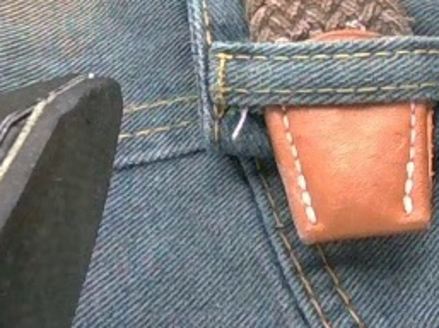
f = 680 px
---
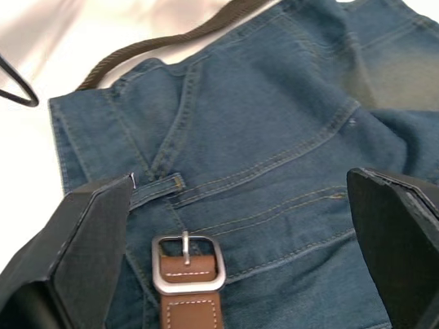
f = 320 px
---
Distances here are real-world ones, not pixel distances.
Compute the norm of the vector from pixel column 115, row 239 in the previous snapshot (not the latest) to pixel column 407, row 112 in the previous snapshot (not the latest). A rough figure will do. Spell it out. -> Six centimetres
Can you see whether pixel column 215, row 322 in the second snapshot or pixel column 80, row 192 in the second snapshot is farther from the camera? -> Pixel column 215, row 322 in the second snapshot
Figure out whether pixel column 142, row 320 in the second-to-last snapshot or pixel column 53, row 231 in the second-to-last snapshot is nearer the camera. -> Pixel column 53, row 231 in the second-to-last snapshot
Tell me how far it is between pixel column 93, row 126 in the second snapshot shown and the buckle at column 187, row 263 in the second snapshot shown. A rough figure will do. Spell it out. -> Thirteen centimetres
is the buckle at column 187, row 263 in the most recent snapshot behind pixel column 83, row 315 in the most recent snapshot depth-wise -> Yes
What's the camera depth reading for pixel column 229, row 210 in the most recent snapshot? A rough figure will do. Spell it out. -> Twenty centimetres
